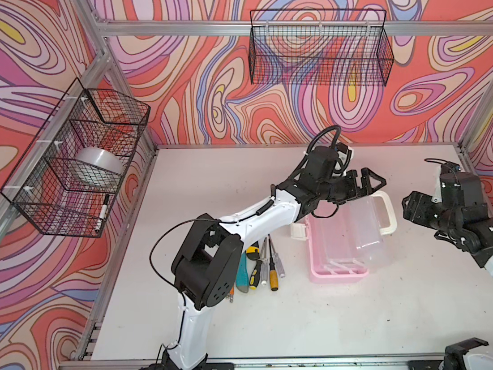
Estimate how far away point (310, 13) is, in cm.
92.4
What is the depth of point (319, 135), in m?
0.694
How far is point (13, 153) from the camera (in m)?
0.663
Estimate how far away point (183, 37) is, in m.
0.968
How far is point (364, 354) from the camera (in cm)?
79.7
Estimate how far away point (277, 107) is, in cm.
115.8
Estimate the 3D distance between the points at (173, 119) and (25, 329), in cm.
73.4
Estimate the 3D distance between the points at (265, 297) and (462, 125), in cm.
94.3
